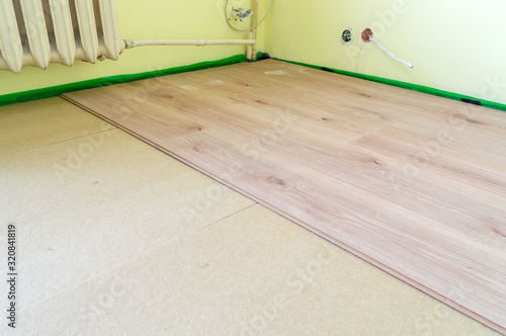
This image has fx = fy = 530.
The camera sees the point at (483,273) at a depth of 1.30m.
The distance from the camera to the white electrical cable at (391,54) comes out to 2.37m.
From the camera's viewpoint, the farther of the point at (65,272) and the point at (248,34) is the point at (248,34).
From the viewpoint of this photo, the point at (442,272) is 1.30m away.
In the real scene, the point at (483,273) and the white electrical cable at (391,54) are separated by 1.32m, point to point.
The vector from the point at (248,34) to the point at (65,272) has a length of 1.77m.
